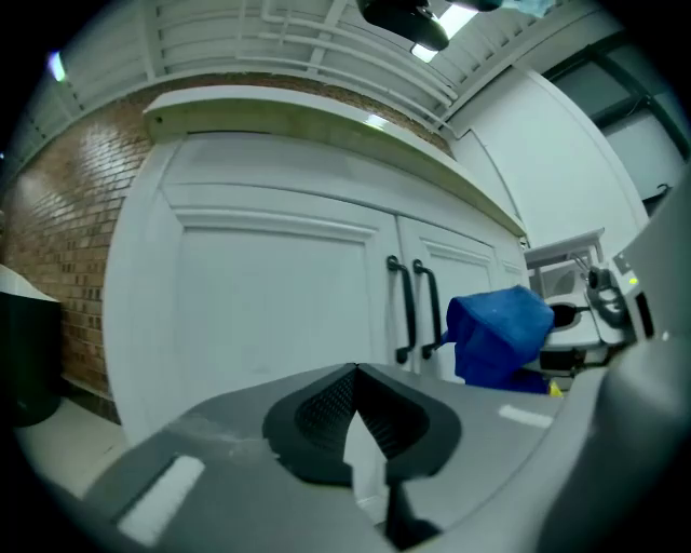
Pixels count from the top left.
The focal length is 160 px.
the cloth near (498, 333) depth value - 9.5 centimetres
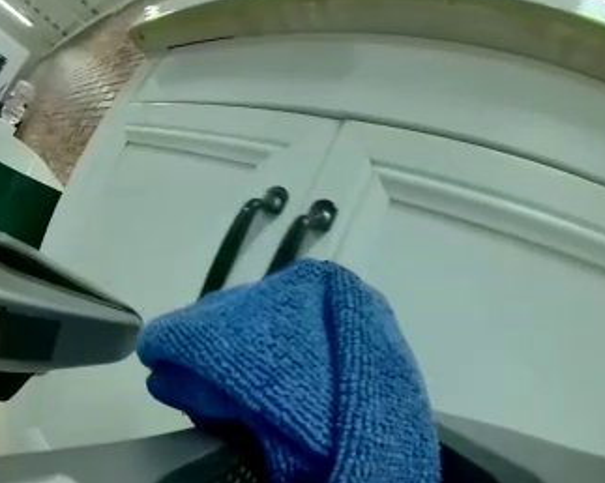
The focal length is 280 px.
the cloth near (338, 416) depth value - 5.8 centimetres
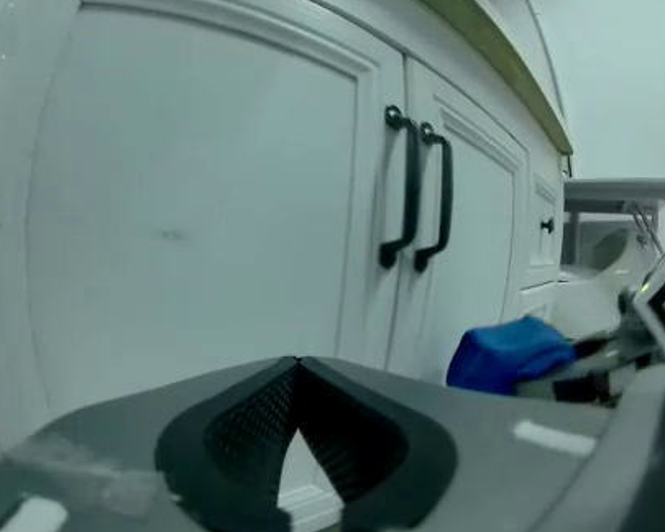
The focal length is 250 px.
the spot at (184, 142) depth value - 10.3 centimetres
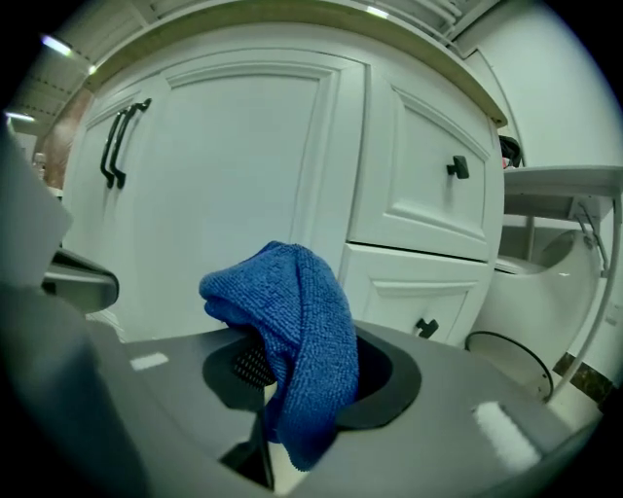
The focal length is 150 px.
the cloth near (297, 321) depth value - 6.3 centimetres
